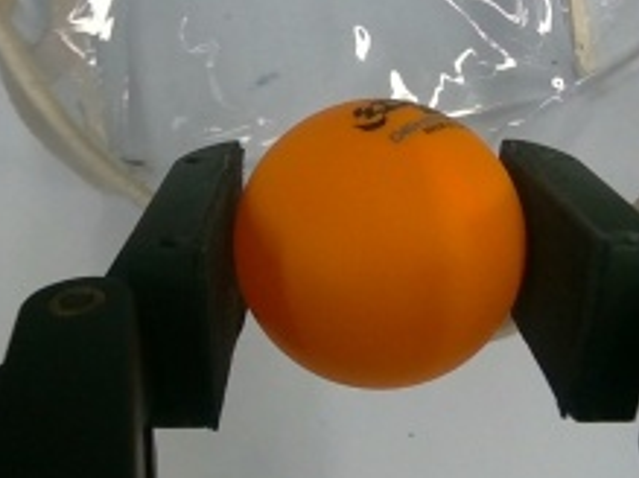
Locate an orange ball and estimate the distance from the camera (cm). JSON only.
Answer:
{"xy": [377, 243], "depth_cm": 8.5}

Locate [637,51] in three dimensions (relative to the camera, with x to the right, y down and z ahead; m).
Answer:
(0.157, -0.093, 0.306)

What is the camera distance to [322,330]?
0.088 m

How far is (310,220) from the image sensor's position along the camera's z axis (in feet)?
0.288

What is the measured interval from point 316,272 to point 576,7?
0.917ft

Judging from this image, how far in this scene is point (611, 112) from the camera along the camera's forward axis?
0.310 m

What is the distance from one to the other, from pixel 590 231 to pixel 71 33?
0.297m

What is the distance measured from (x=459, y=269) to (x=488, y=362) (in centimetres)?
25.5

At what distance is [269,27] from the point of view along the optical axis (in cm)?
31.2

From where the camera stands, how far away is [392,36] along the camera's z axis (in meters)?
0.311

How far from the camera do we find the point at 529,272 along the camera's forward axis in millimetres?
94

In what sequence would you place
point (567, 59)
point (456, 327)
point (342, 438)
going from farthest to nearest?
point (342, 438)
point (567, 59)
point (456, 327)

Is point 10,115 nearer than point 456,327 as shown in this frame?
No

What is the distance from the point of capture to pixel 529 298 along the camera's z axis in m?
0.094

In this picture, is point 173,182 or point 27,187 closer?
point 173,182

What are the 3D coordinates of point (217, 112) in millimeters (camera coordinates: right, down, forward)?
(-51, -64, 316)

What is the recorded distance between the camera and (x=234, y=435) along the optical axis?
1.081 ft

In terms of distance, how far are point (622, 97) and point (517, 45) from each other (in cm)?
5.8
